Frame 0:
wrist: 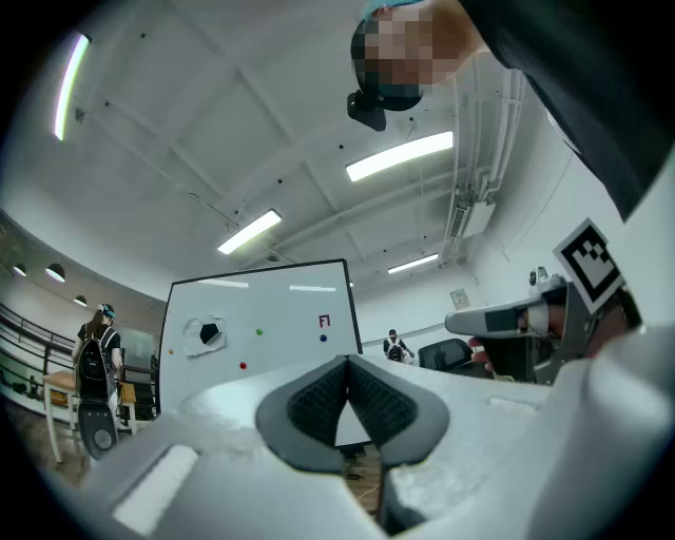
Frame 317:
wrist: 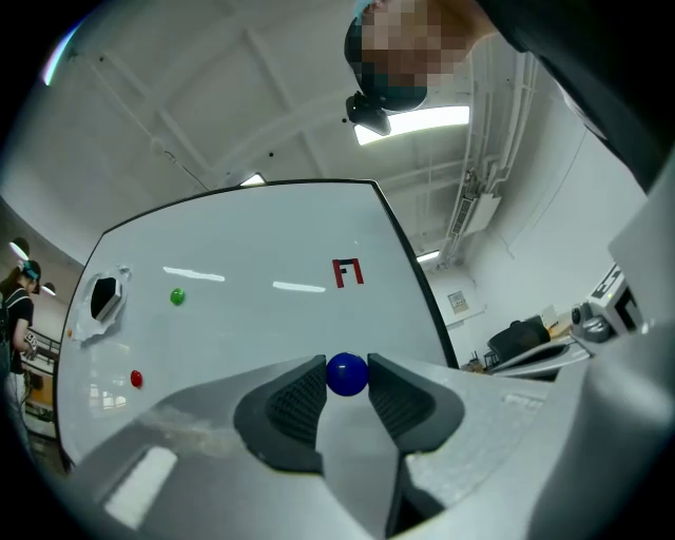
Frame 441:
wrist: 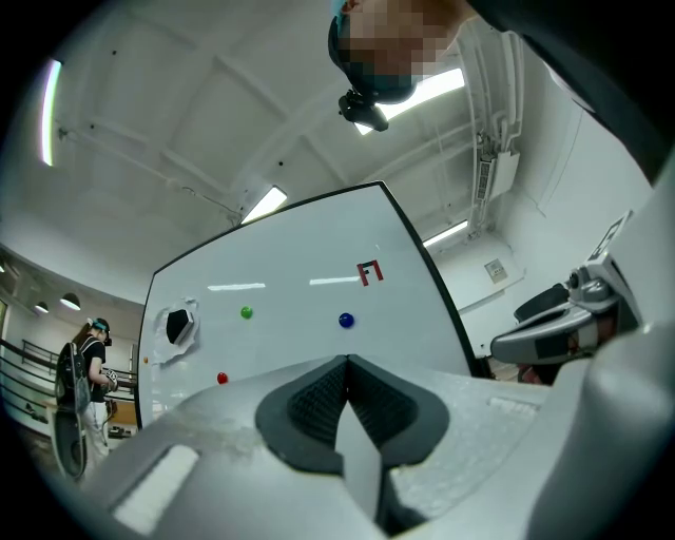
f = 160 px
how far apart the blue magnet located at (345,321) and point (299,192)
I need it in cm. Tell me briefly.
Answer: ~261 centimeters
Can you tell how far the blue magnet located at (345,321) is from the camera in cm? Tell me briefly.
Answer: Its depth is about 31 centimeters.
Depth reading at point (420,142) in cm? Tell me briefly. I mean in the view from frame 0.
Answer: Roughly 120 centimeters.
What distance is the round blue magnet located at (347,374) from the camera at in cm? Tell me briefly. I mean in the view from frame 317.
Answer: Roughly 10 centimeters.
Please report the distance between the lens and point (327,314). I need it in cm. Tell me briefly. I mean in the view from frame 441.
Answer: 33 centimeters, roughly.
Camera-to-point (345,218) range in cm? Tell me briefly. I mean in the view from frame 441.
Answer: I'd estimate 44 centimeters.
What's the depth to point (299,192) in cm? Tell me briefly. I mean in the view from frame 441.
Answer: The camera is 238 centimeters from point (299,192).
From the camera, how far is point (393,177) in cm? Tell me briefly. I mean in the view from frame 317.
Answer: Close to 210 centimeters.
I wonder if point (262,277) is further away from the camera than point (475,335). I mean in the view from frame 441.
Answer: nope
